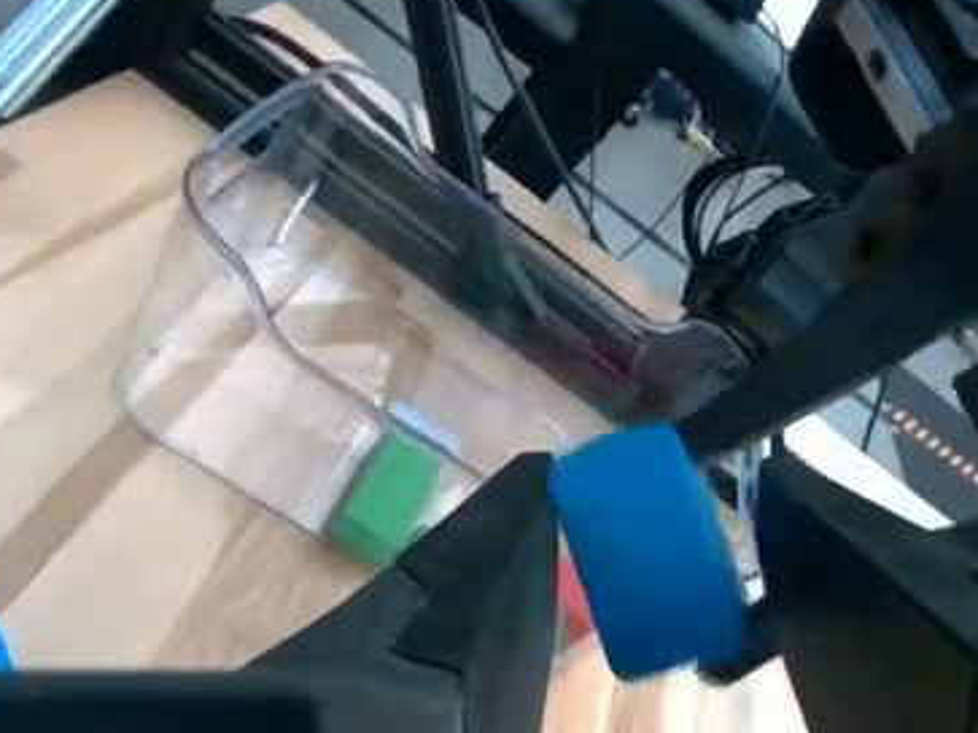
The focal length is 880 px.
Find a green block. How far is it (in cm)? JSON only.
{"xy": [373, 524], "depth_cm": 35.1}
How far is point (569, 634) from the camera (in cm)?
38.9
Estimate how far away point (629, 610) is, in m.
0.092
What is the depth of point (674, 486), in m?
0.094
